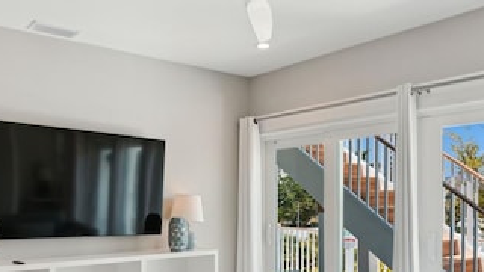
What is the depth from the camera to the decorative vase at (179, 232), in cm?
417.8
